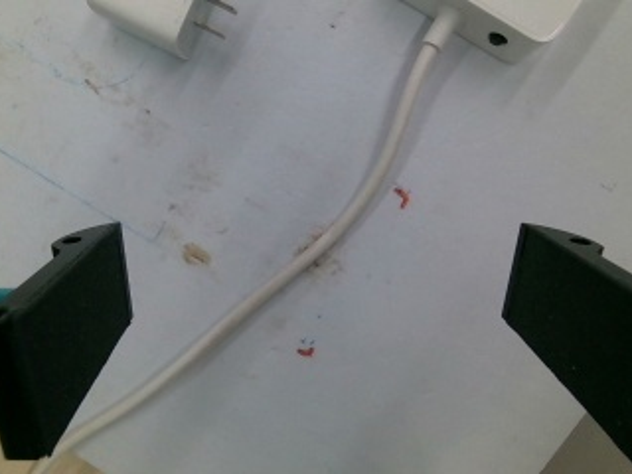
### How far are the point at (147, 423) and the point at (542, 427) from each other? (Unit: cm)
Approximately 21.8cm

### Give me the range from the camera to the point at (445, 245). (Unit: cm)
Approximately 22.9cm

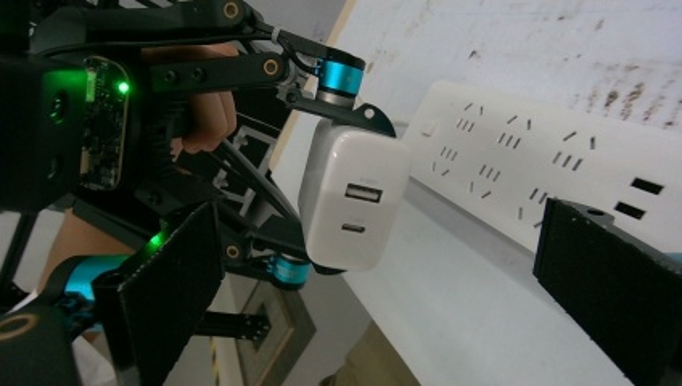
### How far are the point at (539, 341) and the point at (168, 111) from each other? (Unit: cm)
Approximately 23.7cm

### Give me the range from the camera to the point at (470, 280). (Unit: cm)
Approximately 25.8cm

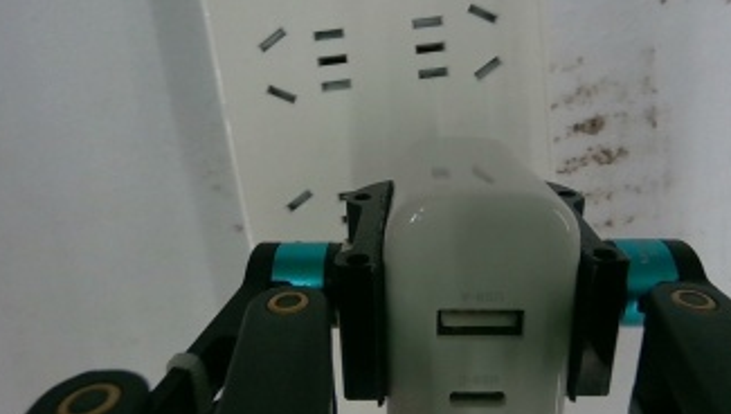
### How far are the point at (3, 340) and the point at (529, 217) from each other? (Unit: cm)
Approximately 18.7cm

### Give me the range from the camera to the point at (529, 217). (Unit: cm)
Approximately 7.1cm

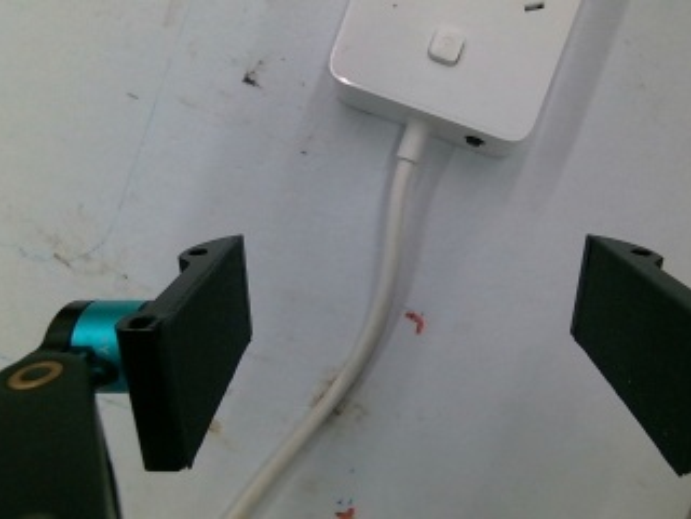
### How far are the point at (322, 407) and the point at (20, 383) from each other? (Unit: cm)
Approximately 16.1cm

### Give me the range from the camera to the point at (147, 275). (Unit: cm)
Approximately 22.9cm

